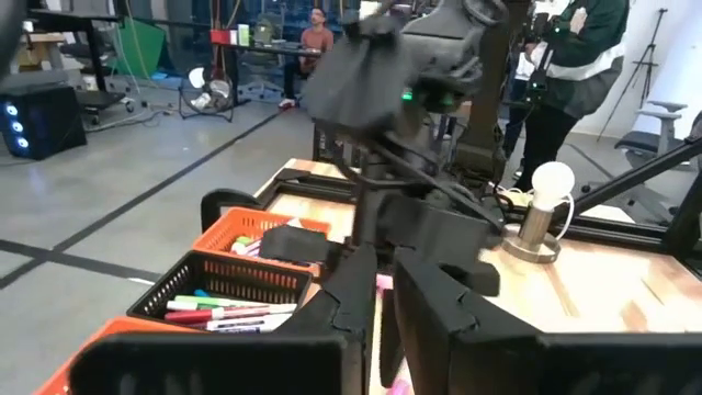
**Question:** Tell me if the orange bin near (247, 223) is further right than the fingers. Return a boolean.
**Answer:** False

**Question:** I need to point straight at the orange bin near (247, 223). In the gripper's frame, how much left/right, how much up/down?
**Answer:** Left by 0.168 m; down by 0.155 m

